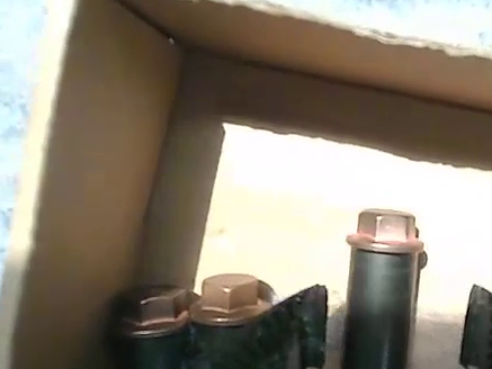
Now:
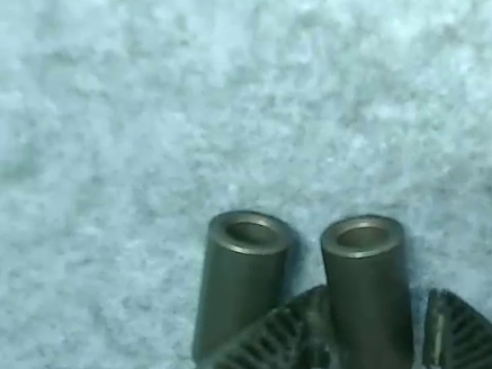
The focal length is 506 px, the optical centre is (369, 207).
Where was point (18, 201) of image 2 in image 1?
out of view
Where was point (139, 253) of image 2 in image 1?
out of view
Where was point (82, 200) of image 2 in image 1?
out of view
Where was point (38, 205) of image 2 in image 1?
out of view
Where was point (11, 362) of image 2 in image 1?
out of view
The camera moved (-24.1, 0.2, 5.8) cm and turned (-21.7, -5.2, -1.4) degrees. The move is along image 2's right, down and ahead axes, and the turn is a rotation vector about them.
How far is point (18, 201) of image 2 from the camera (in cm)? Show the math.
Match in image 1: out of view, so can't triangulate
Depth ≈ 11.2 cm
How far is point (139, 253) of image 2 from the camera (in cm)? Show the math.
Match in image 1: out of view, so can't triangulate
Depth ≈ 11.6 cm
